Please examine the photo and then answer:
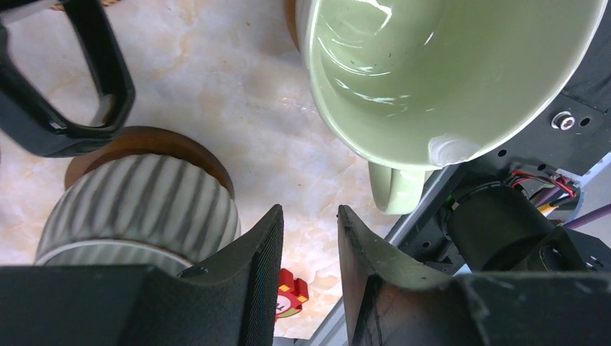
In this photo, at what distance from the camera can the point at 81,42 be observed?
0.382 feet

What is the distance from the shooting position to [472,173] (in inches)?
9.31

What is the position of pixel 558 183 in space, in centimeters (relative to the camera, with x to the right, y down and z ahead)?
(19.8, 0.8, 24.5)

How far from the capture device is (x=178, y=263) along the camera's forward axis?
5.57 inches

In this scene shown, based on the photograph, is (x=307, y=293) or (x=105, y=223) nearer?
(x=105, y=223)

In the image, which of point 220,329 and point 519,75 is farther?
point 519,75

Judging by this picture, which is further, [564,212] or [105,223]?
[564,212]

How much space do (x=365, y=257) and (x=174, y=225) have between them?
0.331 feet

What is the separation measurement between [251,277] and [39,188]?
227mm

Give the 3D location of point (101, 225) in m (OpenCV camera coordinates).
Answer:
(-0.092, 0.023, 0.136)

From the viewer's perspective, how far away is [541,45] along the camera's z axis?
108 millimetres

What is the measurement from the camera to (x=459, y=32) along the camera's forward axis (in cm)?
15.4

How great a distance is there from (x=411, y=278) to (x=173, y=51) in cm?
17.0

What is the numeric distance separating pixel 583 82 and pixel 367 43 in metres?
0.153

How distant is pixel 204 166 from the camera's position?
202 millimetres

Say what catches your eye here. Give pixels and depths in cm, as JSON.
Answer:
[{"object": "pale green mug", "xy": [447, 65], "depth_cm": 15.4}]

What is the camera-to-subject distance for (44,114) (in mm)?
78

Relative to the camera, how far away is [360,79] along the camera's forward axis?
182 mm
